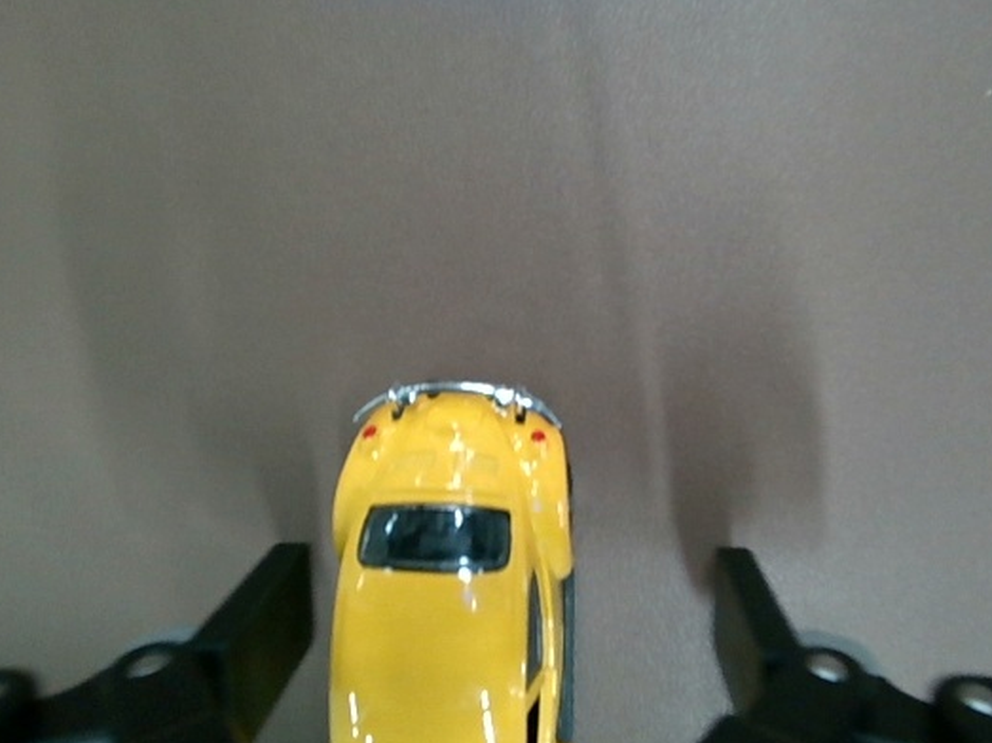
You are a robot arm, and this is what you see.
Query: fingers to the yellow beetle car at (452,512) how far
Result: 4.9 centimeters from the fingertips.
